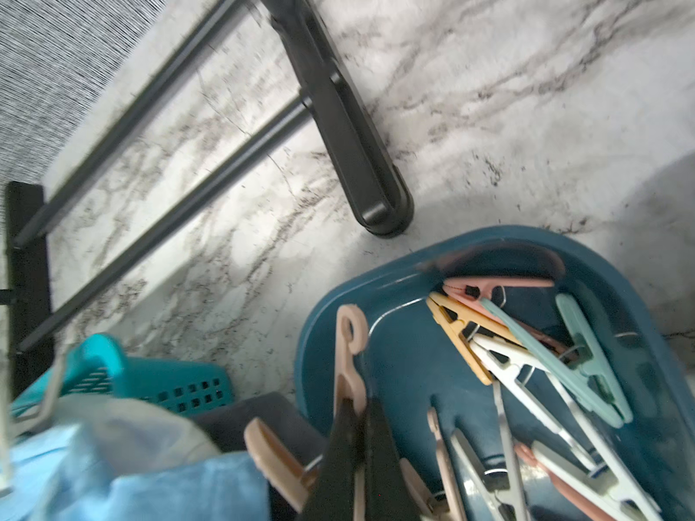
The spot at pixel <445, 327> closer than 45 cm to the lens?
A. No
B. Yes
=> B
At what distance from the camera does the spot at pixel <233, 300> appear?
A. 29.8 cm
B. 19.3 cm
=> A
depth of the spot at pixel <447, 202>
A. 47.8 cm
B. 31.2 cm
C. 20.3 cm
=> C
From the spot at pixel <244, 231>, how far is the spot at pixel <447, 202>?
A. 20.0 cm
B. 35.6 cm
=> A
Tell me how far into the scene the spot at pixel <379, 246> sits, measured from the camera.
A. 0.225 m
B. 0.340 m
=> A
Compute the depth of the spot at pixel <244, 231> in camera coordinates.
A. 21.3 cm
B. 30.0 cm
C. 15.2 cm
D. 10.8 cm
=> B
